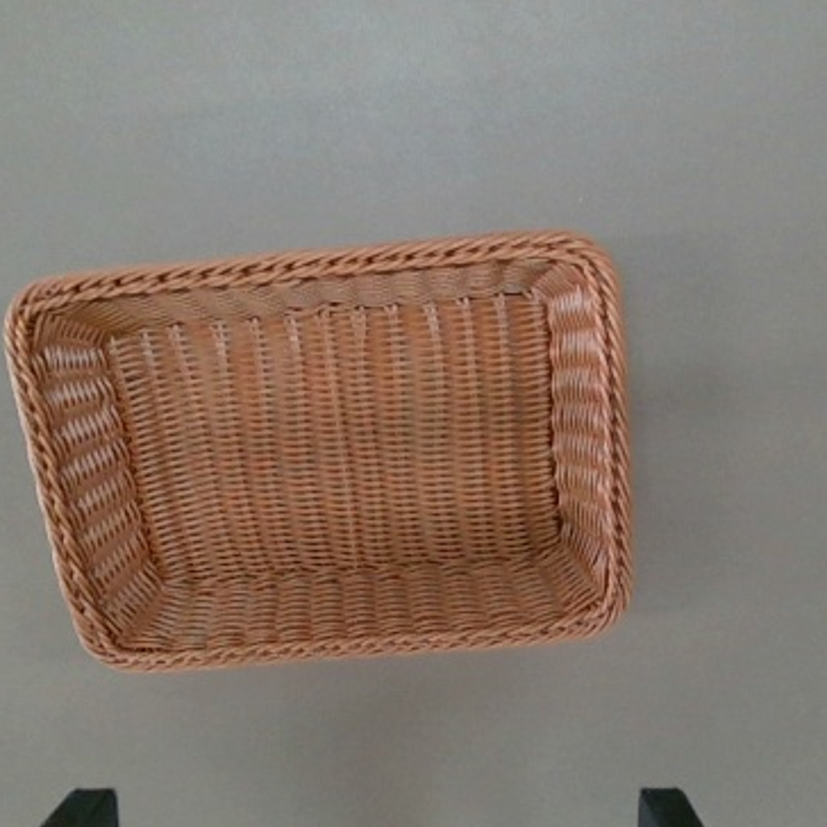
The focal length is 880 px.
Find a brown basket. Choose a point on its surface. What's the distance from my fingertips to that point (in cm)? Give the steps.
Where the fingertips would meet: at (381, 808), depth ≈ 16.4 cm
Brown basket: at (321, 453), depth ≈ 56.5 cm
Forward = object depth - fingertip depth = 56.5 - 16.4 = 40.1 cm
Right of the fingertips ≈ -6.3 cm
Down from the fingertips ≈ -7.7 cm
Straight-line distance = √(forward² + right² + down²) = √(40.1² + (-6.3)² + (-7.7)²) = 41.3 cm
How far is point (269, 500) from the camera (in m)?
0.57
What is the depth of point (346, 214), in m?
0.53
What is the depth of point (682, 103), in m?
0.51
